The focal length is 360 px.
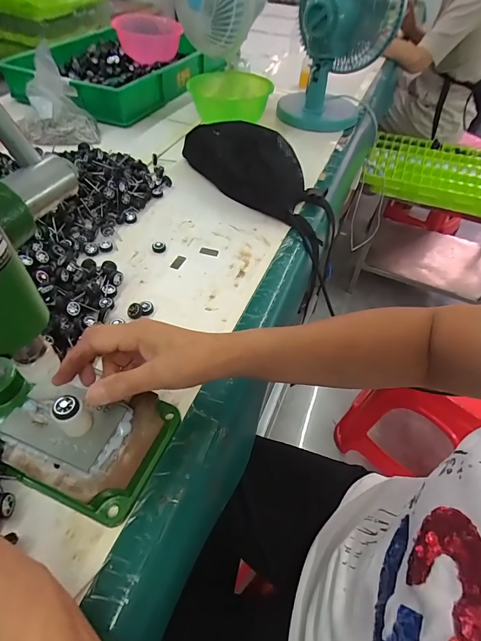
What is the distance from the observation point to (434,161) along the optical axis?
1.394 m

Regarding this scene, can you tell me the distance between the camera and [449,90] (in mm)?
1450

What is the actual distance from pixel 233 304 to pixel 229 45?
0.679 m

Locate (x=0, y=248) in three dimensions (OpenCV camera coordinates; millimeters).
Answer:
(-117, -35, 175)

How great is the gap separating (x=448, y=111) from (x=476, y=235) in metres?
0.596

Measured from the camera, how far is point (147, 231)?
1.885ft

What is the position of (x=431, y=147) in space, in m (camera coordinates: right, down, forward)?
(0.775, -0.703, 1.462)

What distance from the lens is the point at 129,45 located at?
1.094 m

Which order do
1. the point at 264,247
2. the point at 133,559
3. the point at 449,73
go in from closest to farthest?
the point at 133,559
the point at 264,247
the point at 449,73

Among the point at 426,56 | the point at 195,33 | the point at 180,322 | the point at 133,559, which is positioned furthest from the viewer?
the point at 426,56

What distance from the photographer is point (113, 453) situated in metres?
0.315

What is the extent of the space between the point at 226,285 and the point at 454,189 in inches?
43.14

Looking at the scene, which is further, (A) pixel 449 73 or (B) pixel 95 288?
(A) pixel 449 73

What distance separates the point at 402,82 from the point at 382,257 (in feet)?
2.794

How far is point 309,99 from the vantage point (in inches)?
35.15

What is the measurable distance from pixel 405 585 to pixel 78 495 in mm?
246

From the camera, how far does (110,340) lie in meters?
0.299

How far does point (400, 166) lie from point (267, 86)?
71.0cm

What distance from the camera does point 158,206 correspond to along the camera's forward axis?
2.016 feet

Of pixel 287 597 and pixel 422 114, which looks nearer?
pixel 287 597

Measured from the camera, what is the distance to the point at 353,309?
64.57 inches

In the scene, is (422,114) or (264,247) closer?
(264,247)

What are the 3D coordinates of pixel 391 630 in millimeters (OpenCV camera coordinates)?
(93, 192, 223)
